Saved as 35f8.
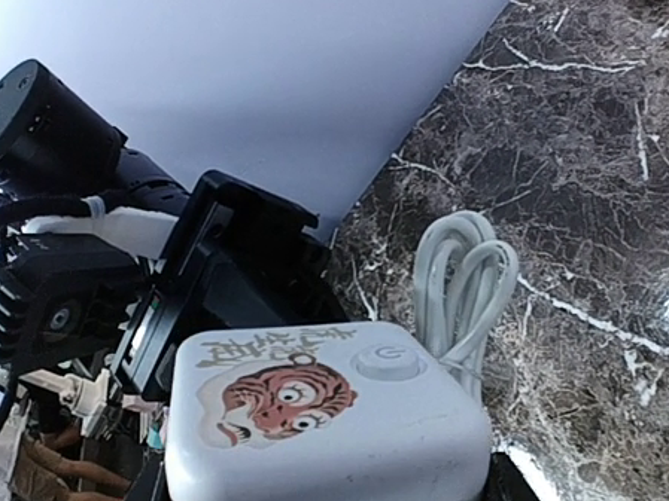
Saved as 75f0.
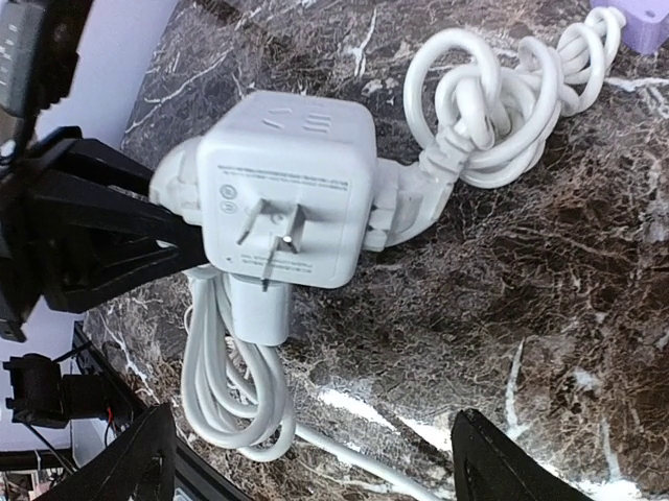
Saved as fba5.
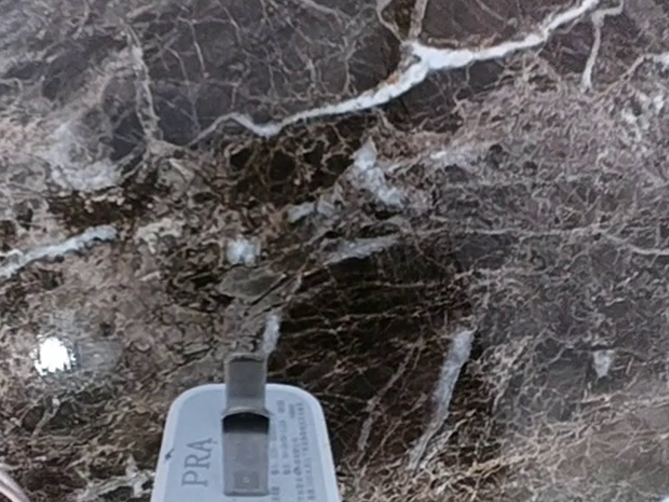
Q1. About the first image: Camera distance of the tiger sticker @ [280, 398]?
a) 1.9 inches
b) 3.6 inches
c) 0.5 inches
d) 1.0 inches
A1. b)

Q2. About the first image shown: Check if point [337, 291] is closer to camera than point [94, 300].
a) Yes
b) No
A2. b)

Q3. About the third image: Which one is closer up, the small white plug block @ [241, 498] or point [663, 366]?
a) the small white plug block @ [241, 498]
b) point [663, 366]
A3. a)

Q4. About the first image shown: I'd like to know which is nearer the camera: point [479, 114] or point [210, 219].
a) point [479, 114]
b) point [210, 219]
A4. b)

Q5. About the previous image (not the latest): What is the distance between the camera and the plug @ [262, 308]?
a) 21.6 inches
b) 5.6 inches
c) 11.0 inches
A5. b)

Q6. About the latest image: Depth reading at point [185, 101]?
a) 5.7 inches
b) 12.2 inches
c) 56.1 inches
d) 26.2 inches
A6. a)

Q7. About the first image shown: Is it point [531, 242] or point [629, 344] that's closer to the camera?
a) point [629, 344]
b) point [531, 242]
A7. a)

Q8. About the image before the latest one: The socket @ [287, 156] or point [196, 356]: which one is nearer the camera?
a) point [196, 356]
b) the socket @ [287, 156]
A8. b)

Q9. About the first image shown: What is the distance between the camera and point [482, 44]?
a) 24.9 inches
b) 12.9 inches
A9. a)

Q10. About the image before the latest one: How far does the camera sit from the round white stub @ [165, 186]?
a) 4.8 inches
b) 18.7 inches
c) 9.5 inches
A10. a)

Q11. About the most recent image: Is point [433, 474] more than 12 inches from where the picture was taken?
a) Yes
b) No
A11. b)

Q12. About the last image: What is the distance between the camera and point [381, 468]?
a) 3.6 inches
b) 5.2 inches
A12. b)

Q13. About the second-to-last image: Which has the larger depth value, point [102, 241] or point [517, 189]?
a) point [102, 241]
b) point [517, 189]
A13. b)

